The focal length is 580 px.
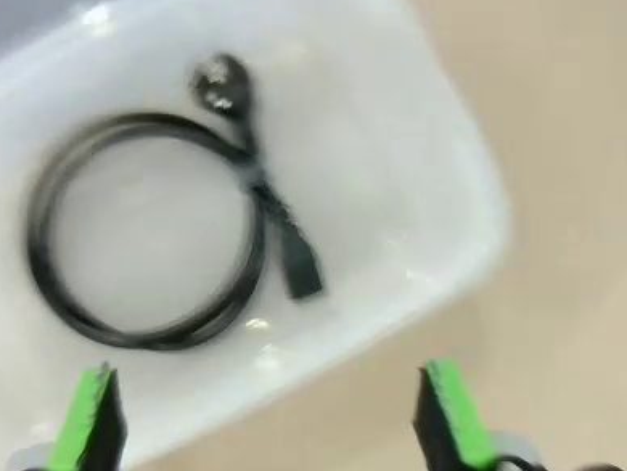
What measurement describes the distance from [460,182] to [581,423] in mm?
240

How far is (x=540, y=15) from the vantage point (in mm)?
430

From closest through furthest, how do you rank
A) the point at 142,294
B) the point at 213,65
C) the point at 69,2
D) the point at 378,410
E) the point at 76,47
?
the point at 76,47, the point at 213,65, the point at 142,294, the point at 378,410, the point at 69,2

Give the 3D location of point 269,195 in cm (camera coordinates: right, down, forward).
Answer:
(-2.7, -2.5, 35.4)

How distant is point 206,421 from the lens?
0.268 meters

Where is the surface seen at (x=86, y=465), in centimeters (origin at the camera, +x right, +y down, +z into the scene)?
(-4.6, 4.6, 10.5)

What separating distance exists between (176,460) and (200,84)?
24.4cm

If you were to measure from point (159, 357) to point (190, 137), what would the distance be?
14.2cm

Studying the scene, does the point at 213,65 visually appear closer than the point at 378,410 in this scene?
Yes

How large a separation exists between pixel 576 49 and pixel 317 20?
229 mm

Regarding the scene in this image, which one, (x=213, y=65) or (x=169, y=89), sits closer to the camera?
(x=213, y=65)

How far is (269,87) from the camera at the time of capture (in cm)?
38.3

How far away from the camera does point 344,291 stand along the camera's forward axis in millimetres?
385

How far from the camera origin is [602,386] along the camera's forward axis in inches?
16.13

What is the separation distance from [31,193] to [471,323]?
313mm

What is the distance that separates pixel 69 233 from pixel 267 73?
16.9 centimetres

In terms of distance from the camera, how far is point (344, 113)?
381mm

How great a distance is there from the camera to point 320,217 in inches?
15.03

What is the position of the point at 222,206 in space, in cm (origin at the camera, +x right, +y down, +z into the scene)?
(-5.8, -1.9, 37.3)

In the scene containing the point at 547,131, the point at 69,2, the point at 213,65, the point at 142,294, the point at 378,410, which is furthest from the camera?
the point at 69,2

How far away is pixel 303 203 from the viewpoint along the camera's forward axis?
0.381 meters

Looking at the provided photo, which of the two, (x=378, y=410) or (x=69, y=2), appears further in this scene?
(x=69, y=2)

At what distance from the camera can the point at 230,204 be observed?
1.227ft
